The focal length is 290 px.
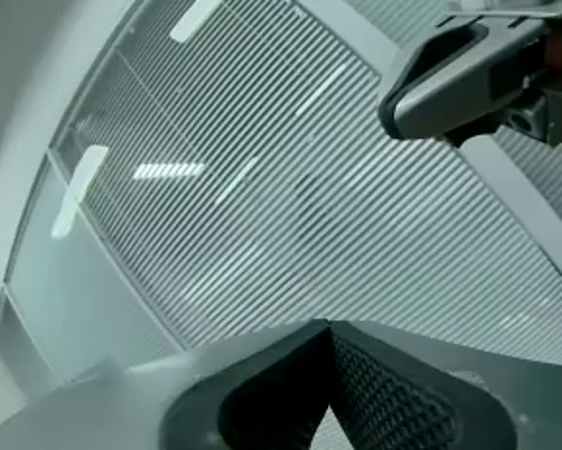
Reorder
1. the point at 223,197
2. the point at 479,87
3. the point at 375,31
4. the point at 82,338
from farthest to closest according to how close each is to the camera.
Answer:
the point at 82,338, the point at 223,197, the point at 375,31, the point at 479,87

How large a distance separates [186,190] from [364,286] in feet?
2.39

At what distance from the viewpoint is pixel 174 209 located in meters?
1.11

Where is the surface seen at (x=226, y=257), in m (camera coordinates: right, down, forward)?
(-0.198, 0.122, 1.078)

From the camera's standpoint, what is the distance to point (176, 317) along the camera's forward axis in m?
1.24

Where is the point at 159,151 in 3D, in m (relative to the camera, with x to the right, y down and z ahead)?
(-0.483, -0.277, 1.092)

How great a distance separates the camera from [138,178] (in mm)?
1160

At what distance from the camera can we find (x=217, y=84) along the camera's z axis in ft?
3.14

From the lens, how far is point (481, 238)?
0.81 meters

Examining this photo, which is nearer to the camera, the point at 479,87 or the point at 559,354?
the point at 479,87

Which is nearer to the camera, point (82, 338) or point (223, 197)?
point (223, 197)

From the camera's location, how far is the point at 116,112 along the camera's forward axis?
1.14 metres

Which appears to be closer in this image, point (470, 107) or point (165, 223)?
point (470, 107)

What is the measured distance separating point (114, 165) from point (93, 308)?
0.81m

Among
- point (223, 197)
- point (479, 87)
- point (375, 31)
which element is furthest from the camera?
point (223, 197)

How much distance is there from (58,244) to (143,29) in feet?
4.02

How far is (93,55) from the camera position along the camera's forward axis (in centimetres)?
113.3

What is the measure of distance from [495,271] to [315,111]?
0.80 meters

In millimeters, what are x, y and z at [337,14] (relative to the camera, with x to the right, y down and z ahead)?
(167, -672, 771)

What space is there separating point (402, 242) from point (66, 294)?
182.3 centimetres

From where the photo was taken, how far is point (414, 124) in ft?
0.44

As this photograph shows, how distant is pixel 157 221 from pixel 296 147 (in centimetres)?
64.6

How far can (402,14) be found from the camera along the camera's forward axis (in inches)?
27.59
